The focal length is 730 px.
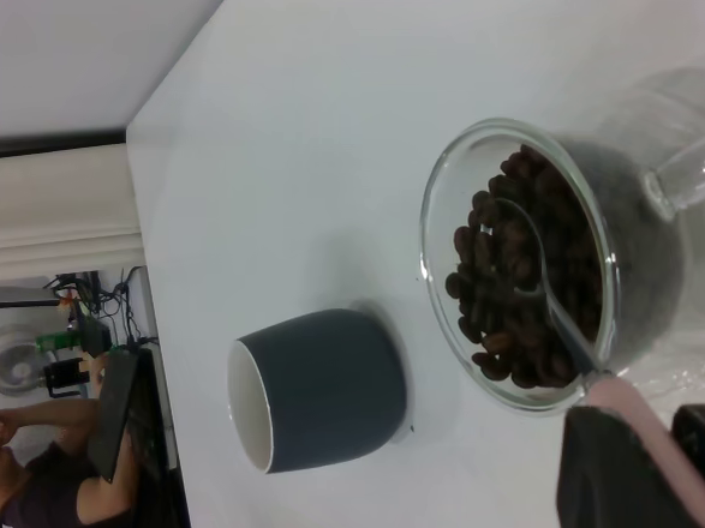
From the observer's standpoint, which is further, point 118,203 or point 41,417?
point 41,417

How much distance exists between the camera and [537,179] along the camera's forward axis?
0.705 feet

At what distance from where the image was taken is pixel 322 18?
45.6 centimetres

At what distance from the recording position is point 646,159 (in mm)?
262

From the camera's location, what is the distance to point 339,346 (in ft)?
1.390

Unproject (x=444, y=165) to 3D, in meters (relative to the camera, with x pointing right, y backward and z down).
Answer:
(0.030, -0.237, -0.032)

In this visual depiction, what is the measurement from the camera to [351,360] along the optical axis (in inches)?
16.57

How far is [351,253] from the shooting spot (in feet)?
1.562

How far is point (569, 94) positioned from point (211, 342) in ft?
1.909

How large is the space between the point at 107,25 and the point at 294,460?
1.413 ft

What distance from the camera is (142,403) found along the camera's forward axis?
145.2 cm

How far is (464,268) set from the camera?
243 millimetres

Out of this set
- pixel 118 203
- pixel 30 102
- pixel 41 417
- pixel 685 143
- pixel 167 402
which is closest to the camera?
pixel 685 143

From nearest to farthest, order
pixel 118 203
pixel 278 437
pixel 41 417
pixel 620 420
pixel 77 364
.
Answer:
pixel 620 420, pixel 278 437, pixel 118 203, pixel 41 417, pixel 77 364

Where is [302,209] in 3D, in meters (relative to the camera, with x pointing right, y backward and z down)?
(-0.037, -0.531, -0.040)

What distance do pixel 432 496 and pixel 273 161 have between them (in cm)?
27.5

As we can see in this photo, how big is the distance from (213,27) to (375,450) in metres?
0.391

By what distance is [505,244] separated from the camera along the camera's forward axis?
0.746 feet

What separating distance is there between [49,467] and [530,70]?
6.969 feet

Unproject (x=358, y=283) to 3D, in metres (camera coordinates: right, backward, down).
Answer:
(0.004, -0.473, 0.013)

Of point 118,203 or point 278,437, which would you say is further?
point 118,203

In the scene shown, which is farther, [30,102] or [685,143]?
[30,102]

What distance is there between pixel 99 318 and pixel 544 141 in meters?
1.829
